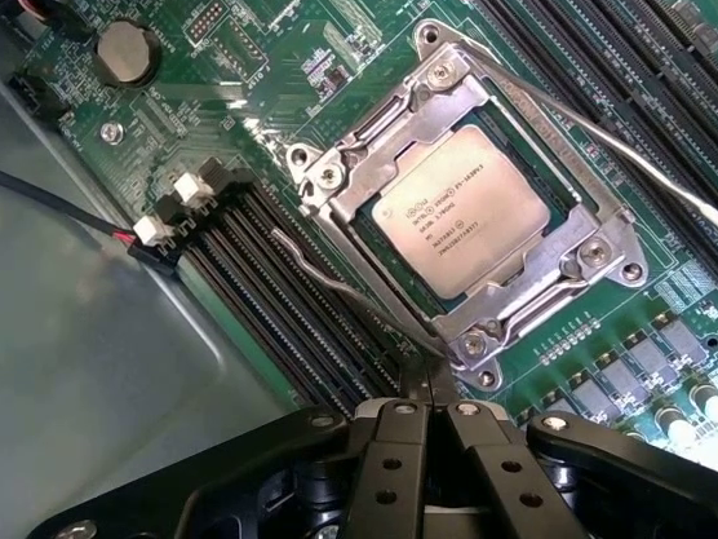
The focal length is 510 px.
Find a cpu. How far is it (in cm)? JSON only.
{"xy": [471, 211], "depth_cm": 15.1}
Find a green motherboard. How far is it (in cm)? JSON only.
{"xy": [297, 22], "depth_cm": 16.2}
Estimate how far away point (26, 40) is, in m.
0.190
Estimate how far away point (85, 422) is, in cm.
12.1
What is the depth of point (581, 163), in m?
0.150
